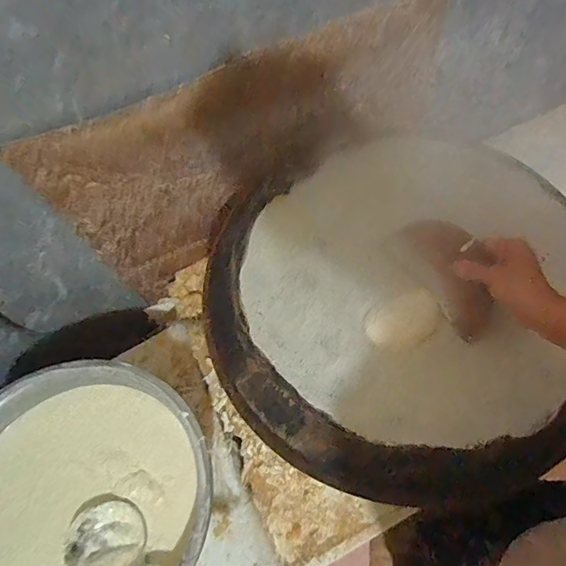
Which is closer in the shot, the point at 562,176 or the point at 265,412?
the point at 265,412

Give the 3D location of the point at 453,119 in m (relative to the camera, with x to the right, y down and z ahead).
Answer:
(0.389, -0.366, 0.958)

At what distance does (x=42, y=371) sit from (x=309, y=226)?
1.634ft

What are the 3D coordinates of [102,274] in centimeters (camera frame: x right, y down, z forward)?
(-35.0, -1.2, 89.1)

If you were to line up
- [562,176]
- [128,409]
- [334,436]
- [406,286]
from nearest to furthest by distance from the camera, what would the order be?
[334,436] < [406,286] < [128,409] < [562,176]

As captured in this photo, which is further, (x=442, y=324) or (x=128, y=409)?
(x=128, y=409)

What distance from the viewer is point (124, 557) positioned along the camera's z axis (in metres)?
0.603

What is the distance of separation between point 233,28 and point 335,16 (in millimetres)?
153

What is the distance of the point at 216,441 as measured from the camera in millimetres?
796

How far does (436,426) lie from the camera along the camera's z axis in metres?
0.472

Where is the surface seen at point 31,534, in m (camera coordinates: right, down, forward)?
(-0.380, 0.386, 0.674)

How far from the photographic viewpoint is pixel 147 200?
0.755m

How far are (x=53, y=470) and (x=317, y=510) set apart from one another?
1.427 ft

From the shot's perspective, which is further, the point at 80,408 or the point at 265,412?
the point at 80,408

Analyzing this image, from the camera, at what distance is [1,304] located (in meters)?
0.847

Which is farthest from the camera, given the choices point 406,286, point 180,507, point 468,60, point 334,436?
point 468,60

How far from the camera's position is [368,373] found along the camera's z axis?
1.661 ft

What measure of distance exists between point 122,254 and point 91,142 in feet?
0.894

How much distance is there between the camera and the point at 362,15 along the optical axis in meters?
0.644

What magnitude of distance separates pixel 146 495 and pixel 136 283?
0.440m

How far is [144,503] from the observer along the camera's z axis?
666 millimetres

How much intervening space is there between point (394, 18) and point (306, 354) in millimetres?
527

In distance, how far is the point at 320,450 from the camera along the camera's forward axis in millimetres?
485
